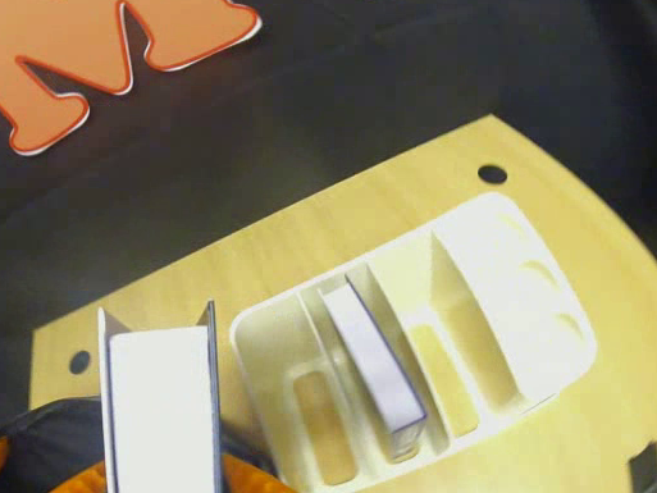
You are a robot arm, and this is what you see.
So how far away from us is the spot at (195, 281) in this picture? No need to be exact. about 72 cm
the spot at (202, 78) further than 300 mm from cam yes
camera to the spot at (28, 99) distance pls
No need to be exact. about 36 cm
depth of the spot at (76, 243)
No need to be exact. about 57 cm
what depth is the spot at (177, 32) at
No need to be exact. about 40 cm
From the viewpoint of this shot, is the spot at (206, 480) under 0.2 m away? yes
